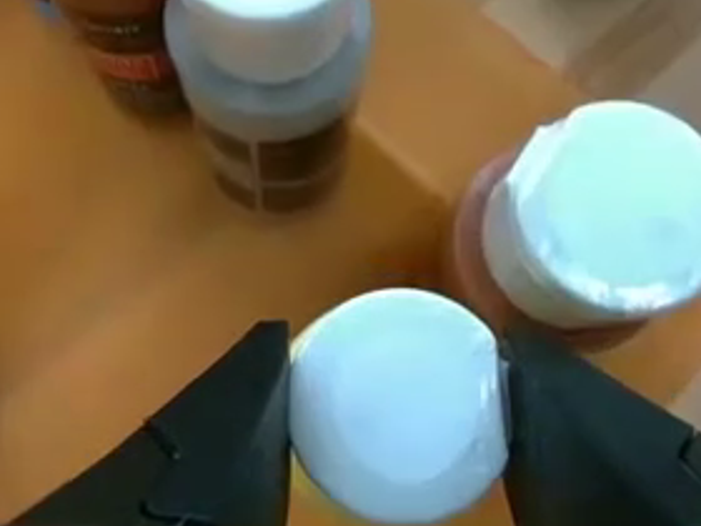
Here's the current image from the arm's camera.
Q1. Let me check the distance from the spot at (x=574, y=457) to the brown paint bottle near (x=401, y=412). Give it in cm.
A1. 2.2

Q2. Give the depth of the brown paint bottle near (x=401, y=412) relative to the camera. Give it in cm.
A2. 9.2

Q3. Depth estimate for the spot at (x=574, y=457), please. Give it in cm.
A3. 7.6

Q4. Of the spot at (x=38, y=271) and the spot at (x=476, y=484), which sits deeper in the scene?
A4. spot at (x=38, y=271)

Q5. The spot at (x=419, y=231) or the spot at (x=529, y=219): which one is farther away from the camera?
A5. spot at (x=419, y=231)

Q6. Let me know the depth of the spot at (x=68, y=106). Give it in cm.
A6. 19.4

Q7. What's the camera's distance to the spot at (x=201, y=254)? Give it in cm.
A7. 19.1

